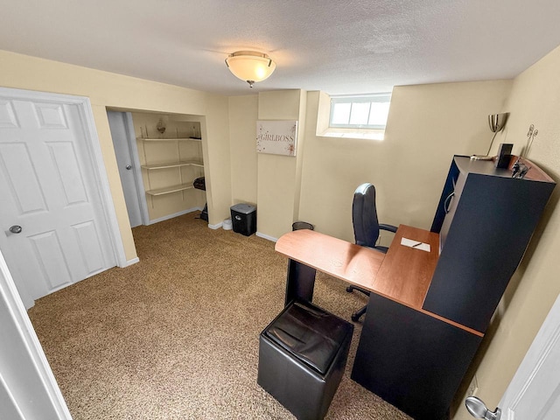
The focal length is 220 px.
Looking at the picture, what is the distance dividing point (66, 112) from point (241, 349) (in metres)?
2.78

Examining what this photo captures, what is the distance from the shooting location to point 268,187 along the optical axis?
345cm

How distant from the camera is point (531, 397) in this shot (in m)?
0.55

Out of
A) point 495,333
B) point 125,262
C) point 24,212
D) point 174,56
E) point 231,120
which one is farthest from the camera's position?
point 231,120

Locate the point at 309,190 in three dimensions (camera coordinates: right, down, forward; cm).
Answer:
(45, -30, 328)

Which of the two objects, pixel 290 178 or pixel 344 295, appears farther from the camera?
pixel 290 178

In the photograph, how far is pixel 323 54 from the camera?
4.91 feet

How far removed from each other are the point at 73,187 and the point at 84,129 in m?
0.62

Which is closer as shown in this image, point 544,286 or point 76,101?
point 544,286

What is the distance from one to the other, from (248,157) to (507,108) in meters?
3.07

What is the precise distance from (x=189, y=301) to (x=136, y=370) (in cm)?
70

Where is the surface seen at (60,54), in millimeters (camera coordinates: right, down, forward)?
(-1722, -1220, 1694)

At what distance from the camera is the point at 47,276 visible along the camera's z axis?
2244 millimetres

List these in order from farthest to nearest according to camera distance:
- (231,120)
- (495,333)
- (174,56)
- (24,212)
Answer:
(231,120)
(24,212)
(174,56)
(495,333)

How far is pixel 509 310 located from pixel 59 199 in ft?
11.9

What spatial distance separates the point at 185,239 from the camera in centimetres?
353

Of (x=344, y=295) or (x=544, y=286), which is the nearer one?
(x=544, y=286)

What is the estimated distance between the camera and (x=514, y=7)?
87 centimetres

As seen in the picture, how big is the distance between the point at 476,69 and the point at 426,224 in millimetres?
1533

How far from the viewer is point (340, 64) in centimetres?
168

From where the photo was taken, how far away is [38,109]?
1.96 meters

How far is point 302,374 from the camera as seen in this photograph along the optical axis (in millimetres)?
1257

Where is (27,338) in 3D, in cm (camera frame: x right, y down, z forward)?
(-46, 23, 39)
